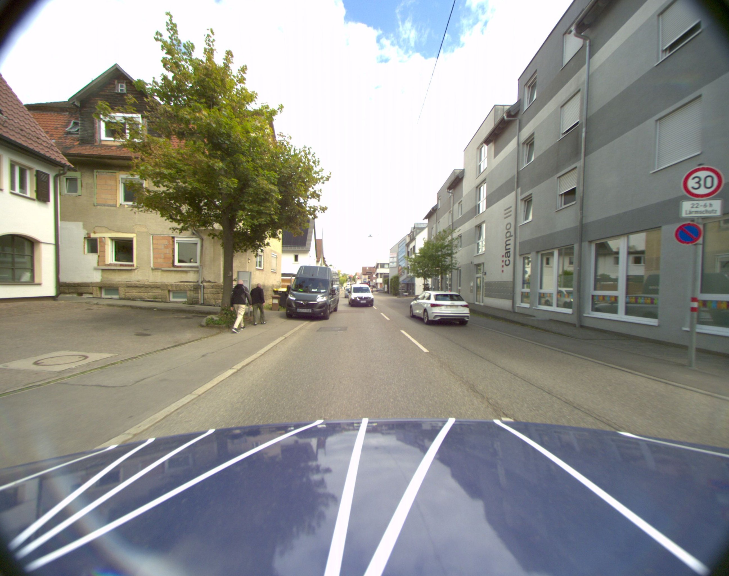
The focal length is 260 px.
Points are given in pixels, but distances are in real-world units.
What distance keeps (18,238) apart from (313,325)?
36.6 feet

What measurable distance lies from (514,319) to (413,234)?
38758 mm

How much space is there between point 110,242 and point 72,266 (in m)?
2.25

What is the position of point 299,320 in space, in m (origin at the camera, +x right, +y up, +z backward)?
(-3.22, -1.44, -12.42)

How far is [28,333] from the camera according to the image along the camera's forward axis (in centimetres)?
676

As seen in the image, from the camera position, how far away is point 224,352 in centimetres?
643

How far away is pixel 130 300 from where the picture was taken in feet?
45.1

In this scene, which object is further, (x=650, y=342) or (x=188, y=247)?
(x=188, y=247)

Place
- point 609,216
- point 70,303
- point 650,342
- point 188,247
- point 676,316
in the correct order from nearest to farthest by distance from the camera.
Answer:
point 676,316
point 650,342
point 609,216
point 70,303
point 188,247

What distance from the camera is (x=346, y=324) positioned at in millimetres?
11374

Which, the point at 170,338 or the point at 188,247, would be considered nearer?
the point at 170,338

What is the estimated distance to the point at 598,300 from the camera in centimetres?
875

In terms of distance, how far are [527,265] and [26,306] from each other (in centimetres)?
2145

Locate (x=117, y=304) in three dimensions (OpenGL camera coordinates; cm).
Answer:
(-1248, -67, -1286)

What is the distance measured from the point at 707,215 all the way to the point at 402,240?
51.1 m

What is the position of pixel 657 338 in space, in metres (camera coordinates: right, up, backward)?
(7.72, -1.26, -6.77)

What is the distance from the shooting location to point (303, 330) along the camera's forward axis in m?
10.2

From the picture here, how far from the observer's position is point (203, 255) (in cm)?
1399

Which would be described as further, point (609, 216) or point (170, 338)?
point (609, 216)

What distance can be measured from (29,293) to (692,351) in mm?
20857

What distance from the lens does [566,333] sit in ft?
29.2

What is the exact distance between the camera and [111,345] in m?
6.43

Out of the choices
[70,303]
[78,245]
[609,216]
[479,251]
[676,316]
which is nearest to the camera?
[676,316]
